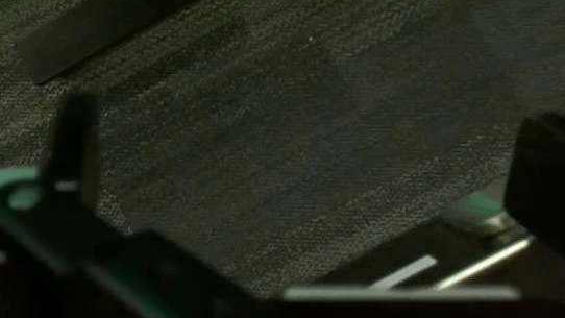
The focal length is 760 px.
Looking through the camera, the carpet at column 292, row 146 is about 100.9 centimeters away.
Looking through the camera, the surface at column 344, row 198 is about 100.2 centimeters away.
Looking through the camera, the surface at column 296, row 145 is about 100.9 centimeters away.
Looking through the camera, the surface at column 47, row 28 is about 101.0 centimeters away.
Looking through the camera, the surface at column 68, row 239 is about 10.1 centimeters away.
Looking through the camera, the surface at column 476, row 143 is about 100.0 centimeters away.
